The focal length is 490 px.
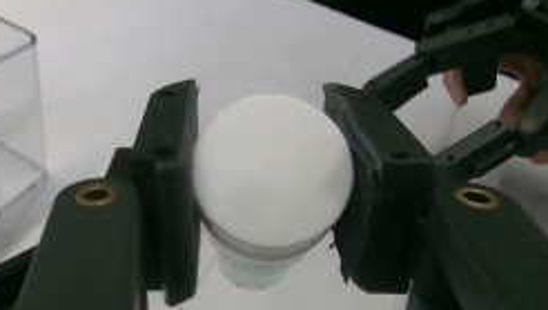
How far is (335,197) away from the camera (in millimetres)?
96

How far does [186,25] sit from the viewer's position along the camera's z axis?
422 millimetres

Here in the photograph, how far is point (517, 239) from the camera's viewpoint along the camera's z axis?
0.240ft

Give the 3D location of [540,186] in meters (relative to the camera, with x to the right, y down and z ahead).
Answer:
(0.194, 0.023, 0.373)

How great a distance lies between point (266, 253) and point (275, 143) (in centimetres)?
2.2

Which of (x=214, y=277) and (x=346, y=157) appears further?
(x=214, y=277)

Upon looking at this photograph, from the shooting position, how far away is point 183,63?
37.7 centimetres

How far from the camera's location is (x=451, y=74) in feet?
1.02

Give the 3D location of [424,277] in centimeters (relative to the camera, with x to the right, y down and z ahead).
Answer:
(2.6, 2.1, 8.7)

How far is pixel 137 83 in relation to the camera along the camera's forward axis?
0.34m

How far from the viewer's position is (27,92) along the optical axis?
217mm

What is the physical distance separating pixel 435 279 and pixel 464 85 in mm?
251

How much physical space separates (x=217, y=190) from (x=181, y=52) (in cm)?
31.4

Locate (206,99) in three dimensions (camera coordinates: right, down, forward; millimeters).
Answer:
(-50, -40, 350)

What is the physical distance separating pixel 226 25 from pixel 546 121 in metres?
0.29

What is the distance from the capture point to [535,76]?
0.957 ft

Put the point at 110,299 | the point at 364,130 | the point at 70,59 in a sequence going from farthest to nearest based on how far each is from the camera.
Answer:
the point at 70,59
the point at 364,130
the point at 110,299

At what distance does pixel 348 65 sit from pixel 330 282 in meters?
0.23

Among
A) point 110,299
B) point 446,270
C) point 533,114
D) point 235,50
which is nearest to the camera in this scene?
point 110,299

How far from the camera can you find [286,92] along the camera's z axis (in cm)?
38.0

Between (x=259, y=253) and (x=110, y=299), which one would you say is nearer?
(x=110, y=299)

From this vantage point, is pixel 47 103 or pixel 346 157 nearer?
pixel 346 157

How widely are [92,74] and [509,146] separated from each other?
10.52 inches
